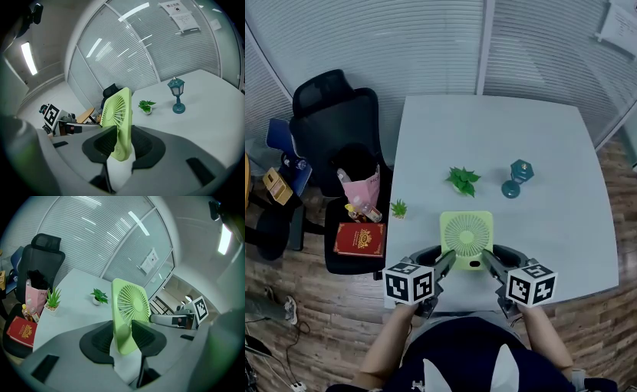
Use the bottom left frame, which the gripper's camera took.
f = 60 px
Between the fan seen at [132, 301] and the spot at [106, 343], what's the distance, in meters?

Roughly 0.092 meters.

What distance separates the spot at [89, 250] from the camera, in meters?

Roughly 0.544 meters.

Need depth of the fan seen at [132, 301] from the camera. Report lengths in meters.

Roughly 0.123 meters.

Which is at less depth: the spot at [82, 252] or the spot at [71, 280]?

The spot at [71, 280].

Report the point-to-point distance between the spot at [164, 280] and the spot at [82, 309]. Report lengths in meters.

Roughly 2.534 meters.

What's the depth to the spot at [125, 293], in meters?

Roughly 0.121 meters.

